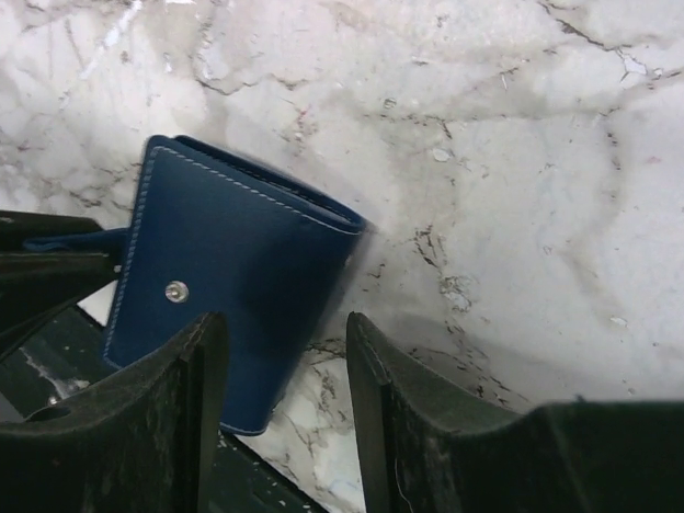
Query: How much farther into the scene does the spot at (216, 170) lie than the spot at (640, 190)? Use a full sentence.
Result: The depth of the spot at (216, 170) exceeds that of the spot at (640, 190) by 2.8 cm.
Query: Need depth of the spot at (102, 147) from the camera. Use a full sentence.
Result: In this image, the depth of the spot at (102, 147) is roughly 23.2 cm.
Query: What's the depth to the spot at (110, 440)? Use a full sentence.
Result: The distance from the camera to the spot at (110, 440) comes out to 6.0 cm.
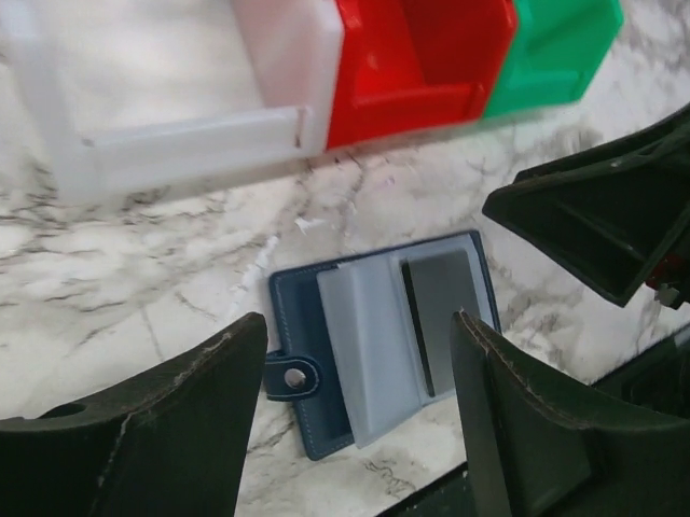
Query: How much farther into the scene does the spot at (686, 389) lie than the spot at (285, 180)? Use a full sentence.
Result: The depth of the spot at (686, 389) exceeds that of the spot at (285, 180) by 14.7 cm.
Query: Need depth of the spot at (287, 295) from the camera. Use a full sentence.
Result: In this image, the depth of the spot at (287, 295) is roughly 24.9 cm.
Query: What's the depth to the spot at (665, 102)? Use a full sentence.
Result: The distance from the camera to the spot at (665, 102) comes out to 49.4 cm.
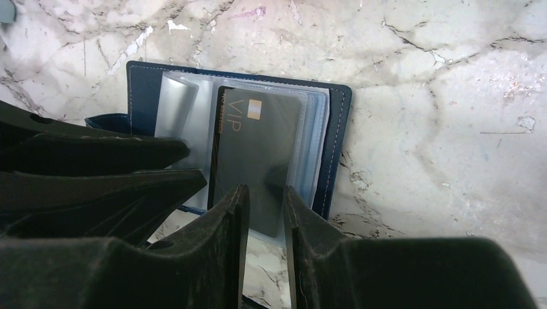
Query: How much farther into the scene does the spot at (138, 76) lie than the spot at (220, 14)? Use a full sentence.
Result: The depth of the spot at (138, 76) exceeds that of the spot at (220, 14) by 2.9 cm.
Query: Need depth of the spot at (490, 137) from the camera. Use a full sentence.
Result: In this image, the depth of the spot at (490, 137) is roughly 13.3 cm.
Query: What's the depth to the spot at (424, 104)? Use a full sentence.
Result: The distance from the camera to the spot at (424, 104) comes out to 14.2 cm.
